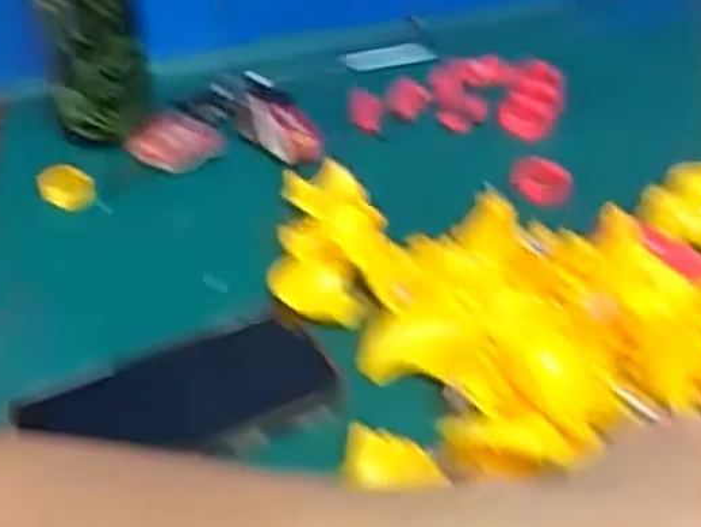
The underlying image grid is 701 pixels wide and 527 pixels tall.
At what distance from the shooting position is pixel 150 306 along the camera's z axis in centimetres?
81.6

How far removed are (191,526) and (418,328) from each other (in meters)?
0.202

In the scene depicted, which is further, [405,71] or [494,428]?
[405,71]

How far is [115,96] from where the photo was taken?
2.118ft

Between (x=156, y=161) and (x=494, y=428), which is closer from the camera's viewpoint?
(x=494, y=428)

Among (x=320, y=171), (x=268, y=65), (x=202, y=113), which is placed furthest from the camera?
(x=268, y=65)

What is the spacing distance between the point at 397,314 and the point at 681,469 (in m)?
0.192

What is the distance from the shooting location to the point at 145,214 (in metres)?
0.699

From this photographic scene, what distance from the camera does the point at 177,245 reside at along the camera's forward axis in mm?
726

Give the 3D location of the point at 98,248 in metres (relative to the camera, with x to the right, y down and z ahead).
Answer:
(-0.195, -0.011, 0.767)

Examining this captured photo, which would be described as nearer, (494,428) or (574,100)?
(494,428)

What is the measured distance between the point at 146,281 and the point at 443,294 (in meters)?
0.362

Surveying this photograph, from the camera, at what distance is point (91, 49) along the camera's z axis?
23.97 inches

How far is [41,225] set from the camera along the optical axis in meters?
0.769

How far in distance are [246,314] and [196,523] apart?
8.26 inches

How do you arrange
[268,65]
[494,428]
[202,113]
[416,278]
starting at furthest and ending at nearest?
[268,65], [202,113], [416,278], [494,428]

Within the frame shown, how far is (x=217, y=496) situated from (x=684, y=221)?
33.6 cm

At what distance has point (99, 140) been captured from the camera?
645 mm

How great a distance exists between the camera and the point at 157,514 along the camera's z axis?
0.985 feet

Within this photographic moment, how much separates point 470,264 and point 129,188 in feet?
0.931

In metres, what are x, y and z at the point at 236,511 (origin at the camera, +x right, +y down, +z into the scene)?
(-0.034, 0.073, 0.299)

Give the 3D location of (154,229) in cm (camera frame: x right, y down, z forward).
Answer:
(-14.0, -2.4, 71.6)

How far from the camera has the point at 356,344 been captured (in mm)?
487
